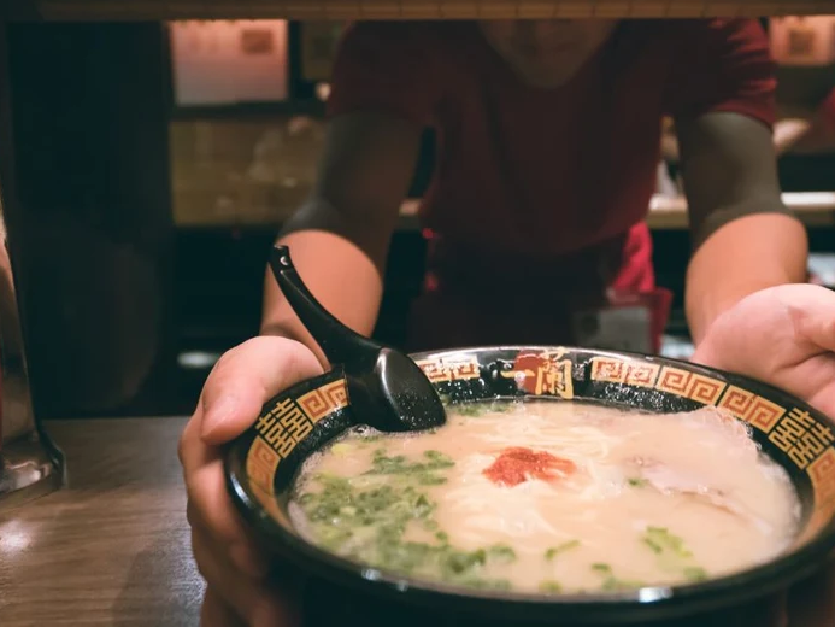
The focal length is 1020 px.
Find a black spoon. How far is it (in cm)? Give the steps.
Pixel: (363, 363)
Opposite edges: (269, 262), (428, 428)
Span in pixels = √((428 − 269)² + (428 − 262)²) = 230 px
Physical span ≈ 8.5 cm
Distance = focal length × physical span / span in pixels = 1020 × 8.5 / 230 = 37.7 cm
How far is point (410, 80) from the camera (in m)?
0.57
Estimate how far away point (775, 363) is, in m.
0.38
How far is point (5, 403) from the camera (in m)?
0.40
